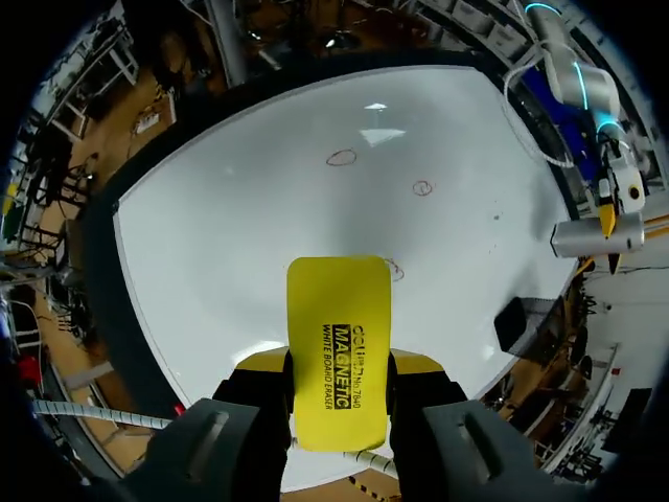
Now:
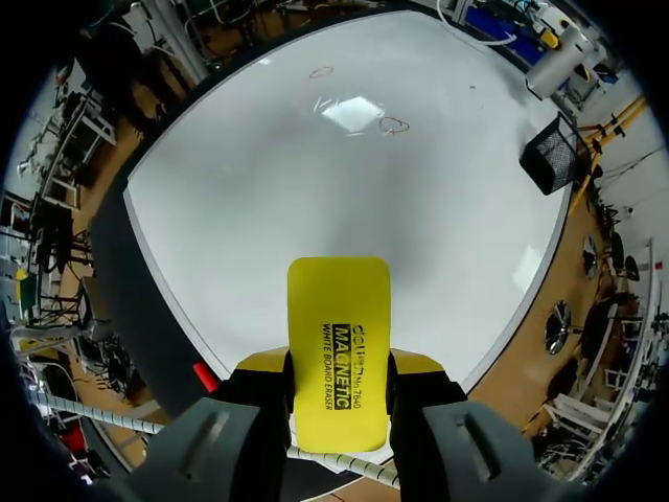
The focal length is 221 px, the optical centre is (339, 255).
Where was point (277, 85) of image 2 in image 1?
[287, 161]
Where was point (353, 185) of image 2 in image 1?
hidden
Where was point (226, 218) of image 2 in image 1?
[211, 317]
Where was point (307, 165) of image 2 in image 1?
hidden
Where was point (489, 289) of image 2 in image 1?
hidden
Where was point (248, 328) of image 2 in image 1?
hidden
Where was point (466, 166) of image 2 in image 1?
[437, 327]
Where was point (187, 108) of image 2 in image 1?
[188, 140]
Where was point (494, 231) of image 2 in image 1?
hidden
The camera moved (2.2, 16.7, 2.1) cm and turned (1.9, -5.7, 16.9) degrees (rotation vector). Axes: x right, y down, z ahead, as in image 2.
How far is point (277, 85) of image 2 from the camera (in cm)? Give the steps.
Same point in image 1: (287, 161)
Lens distortion: too large to triangulate
Depth ~ 25.2 cm
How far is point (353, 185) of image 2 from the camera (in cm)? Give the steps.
Same point in image 1: hidden, so can't triangulate
Depth ~ 22.1 cm
